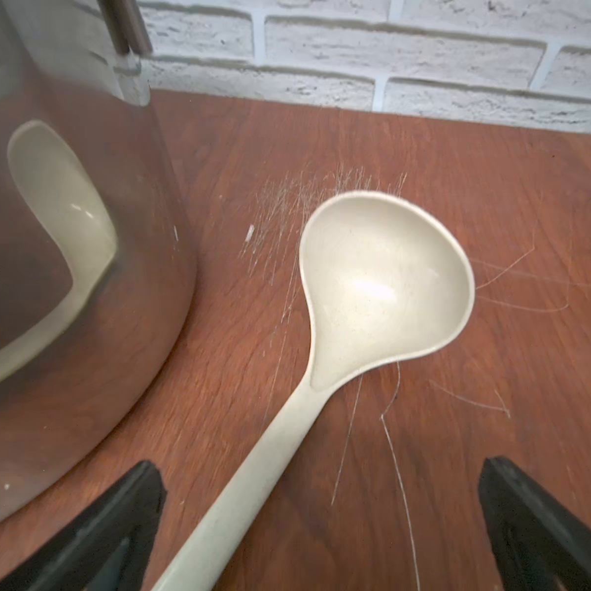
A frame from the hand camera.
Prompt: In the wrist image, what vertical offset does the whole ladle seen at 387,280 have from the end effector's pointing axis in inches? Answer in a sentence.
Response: Nudge it 0.2 in up.

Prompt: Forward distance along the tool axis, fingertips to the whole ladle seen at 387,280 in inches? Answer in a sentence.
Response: I'd say 4.7 in.

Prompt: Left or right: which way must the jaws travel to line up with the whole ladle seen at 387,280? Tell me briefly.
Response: Hmm, right.

